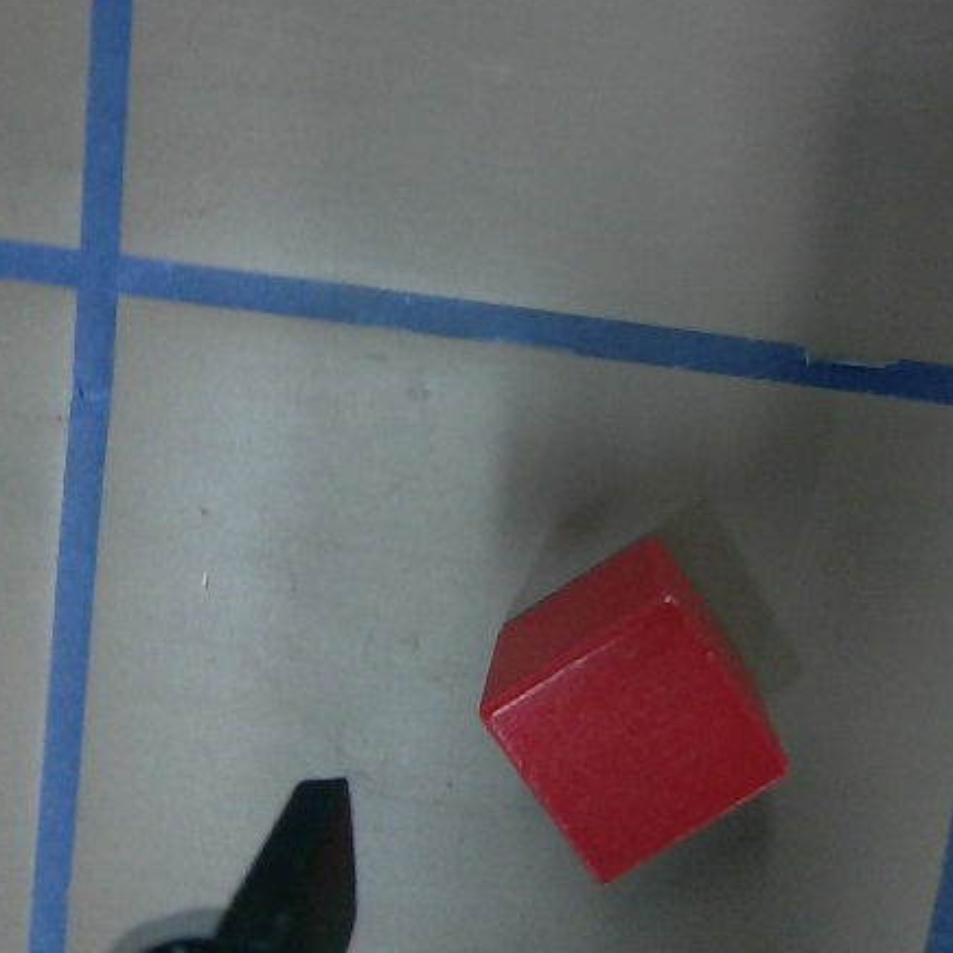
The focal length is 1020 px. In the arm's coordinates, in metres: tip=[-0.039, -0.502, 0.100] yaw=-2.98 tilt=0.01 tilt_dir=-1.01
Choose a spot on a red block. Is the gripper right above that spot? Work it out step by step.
Red block: pixel (621, 699)
Going straight down, the gripper lands at: (638, 683)
Error right in the image ~ -0.004 m
Error up in the image ~ -0.003 m
Image right, in the arm's axes = (cos(yaw), sin(yaw)) = (cos(-2.98), sin(-2.98)) = (-0.987, -0.161)
Image up, in the arm's axes = (-sin(yaw), cos(yaw)) = (0.161, -0.987)
Move = error right * image right + error up * image up = -0.004 * (-0.987, -0.161) + (-0.003) * (0.161, -0.987) = (0.003, 0.004) m
Target = tip + move = (-0.039, -0.502) + (0.003, 0.004) = (-0.036, -0.498) m
Distance to move = sqrt(0.003**2 + 0.004**2) = 0.005 m
Lined up (within 0.02 m)? 0.005 < 0.02, so yes
